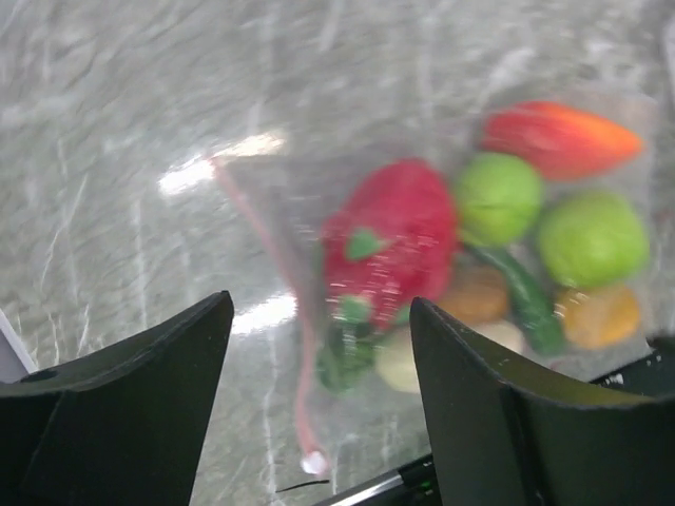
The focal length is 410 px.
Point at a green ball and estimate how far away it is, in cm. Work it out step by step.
Location: (594, 241)
Opposite edges: (575, 195), (608, 283)
Apparent span = sqrt((608 - 575)**2 + (283 - 195)**2) = 94 px
Actual span ~ 7.1 cm
Depth = focal length * actual span / apparent span = 410 * 7.1 / 94 = 31.0 cm
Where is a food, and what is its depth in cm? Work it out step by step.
Location: (571, 142)
Opposite edges: (486, 121), (623, 162)
Apparent span = sqrt((623 - 486)**2 + (162 - 121)**2) = 143 px
Actual span ~ 10.6 cm
Depth = focal length * actual span / apparent span = 410 * 10.6 / 143 = 30.4 cm
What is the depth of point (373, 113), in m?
0.328
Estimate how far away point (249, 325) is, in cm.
34.6
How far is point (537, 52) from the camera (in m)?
0.335
